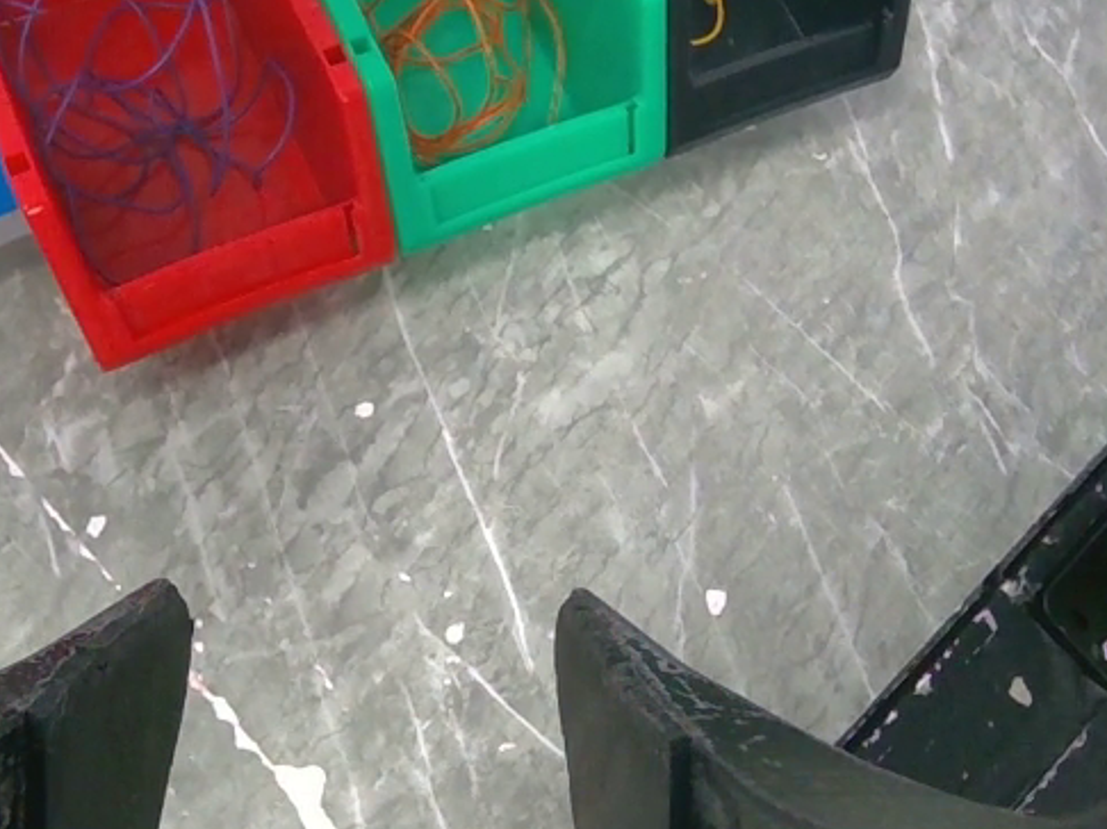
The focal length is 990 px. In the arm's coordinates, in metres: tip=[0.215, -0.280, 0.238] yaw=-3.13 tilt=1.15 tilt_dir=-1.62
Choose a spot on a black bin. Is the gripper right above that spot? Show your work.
Black bin: pixel (812, 37)
Spot straight below the gripper: (310, 688)
Gap right in the image ≈ 0.197 m
Gap up in the image ≈ 0.267 m
Image right, in the arm's axes = (cos(yaw), sin(yaw)) = (cos(-3.13), sin(-3.13)) = (-1.000, -0.012)
Image up, in the arm's axes = (-sin(yaw), cos(yaw)) = (0.012, -1.000)
Move = gap right × image right + gap up × image up = 0.197 × (-1.000, -0.012) + 0.267 × (0.012, -1.000) = (-0.194, -0.269) m
New position = tip + move = (0.215, -0.280) + (-0.194, -0.269) = (0.021, -0.549) m
Length of the move = √((-0.194)² + (-0.269)²) = 0.332 m
Lined up (within 0.02 m)? 0.332 ≥ 0.02, so no
